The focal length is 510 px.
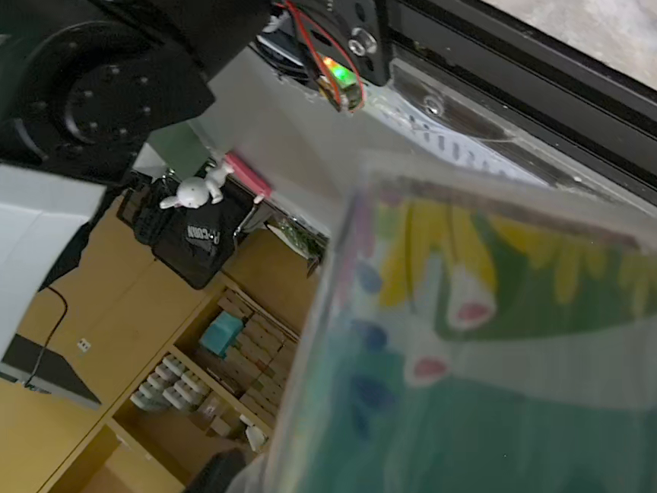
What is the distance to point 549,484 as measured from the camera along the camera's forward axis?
0.062 m

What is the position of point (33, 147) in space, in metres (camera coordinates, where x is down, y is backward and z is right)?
(-0.039, -0.236, -0.114)

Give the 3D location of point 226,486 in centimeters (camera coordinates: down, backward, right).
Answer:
(3.7, -9.5, -1.5)

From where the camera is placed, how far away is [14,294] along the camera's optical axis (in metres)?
0.274

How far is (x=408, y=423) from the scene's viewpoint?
0.215 ft

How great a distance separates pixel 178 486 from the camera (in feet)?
8.201

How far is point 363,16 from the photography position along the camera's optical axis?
24.2 cm

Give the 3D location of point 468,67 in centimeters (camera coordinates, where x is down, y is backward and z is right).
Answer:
(-7.9, -22.9, 6.7)

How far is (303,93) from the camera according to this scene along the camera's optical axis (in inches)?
14.99

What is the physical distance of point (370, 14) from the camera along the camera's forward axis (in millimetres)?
235

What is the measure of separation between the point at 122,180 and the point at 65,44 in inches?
2.60

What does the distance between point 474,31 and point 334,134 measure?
200 millimetres

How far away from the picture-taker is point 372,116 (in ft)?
1.088

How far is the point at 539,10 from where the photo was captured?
17.7 centimetres
